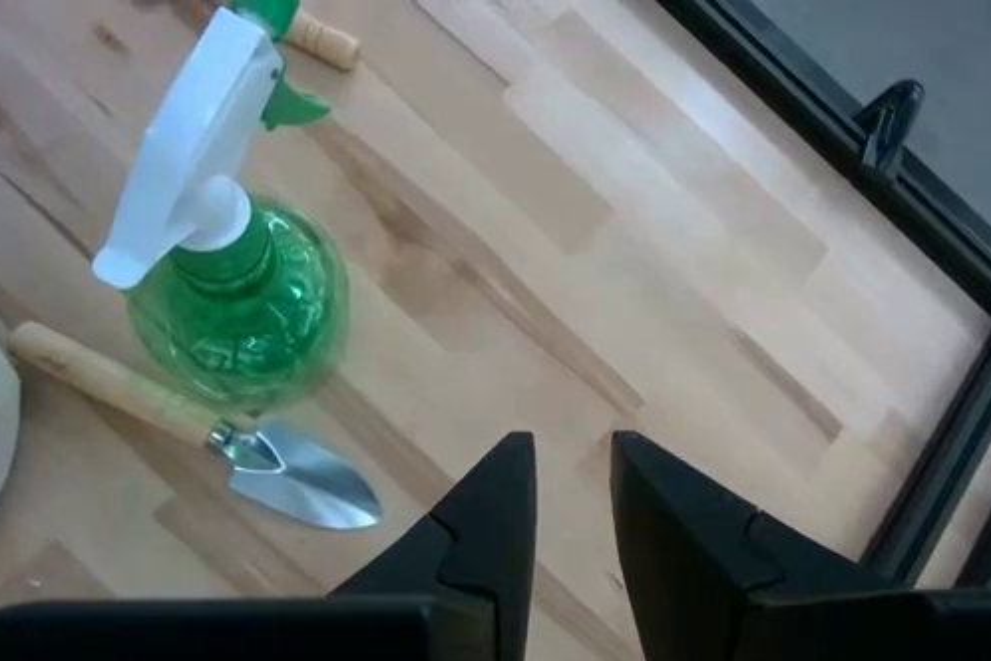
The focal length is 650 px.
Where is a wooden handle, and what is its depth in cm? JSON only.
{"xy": [114, 385], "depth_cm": 27.8}
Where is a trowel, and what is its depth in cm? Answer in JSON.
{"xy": [291, 476], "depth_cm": 29.2}
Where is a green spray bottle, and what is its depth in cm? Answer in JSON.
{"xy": [223, 267], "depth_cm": 21.5}
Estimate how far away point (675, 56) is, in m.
0.42
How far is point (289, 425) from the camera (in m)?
0.30
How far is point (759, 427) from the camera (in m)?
0.36
